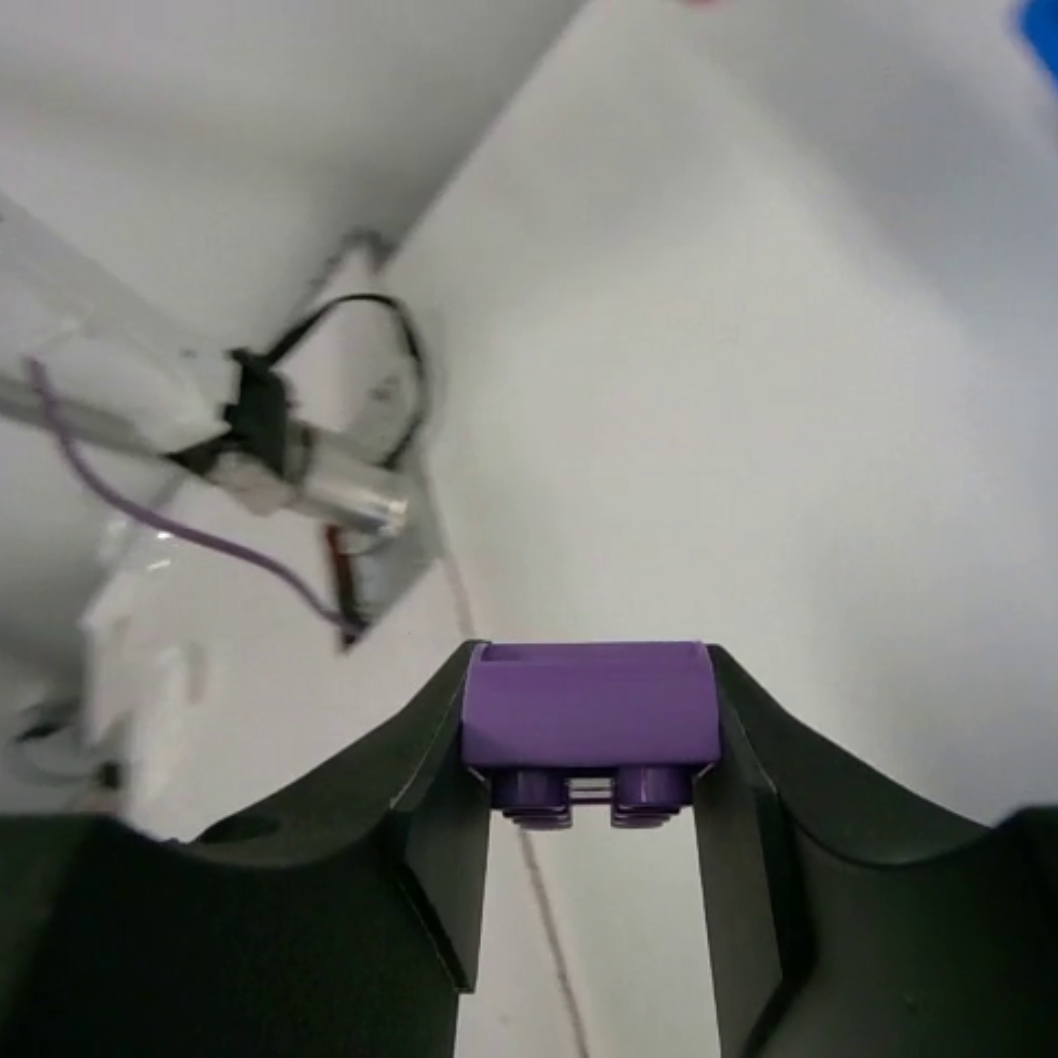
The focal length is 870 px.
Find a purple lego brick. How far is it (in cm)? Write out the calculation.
Location: (576, 706)
Endpoints: (463, 709), (716, 706)
Size in pixels = sqrt((716 - 463)^2 + (709 - 706)^2) = 253 px
Physical size ≈ 3.3 cm
Distance = focal length * physical size / size in pixels = 870 * 3.3 / 253 = 11.3 cm
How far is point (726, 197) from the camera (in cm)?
50.9
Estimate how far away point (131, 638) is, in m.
0.966
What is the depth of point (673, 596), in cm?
45.4
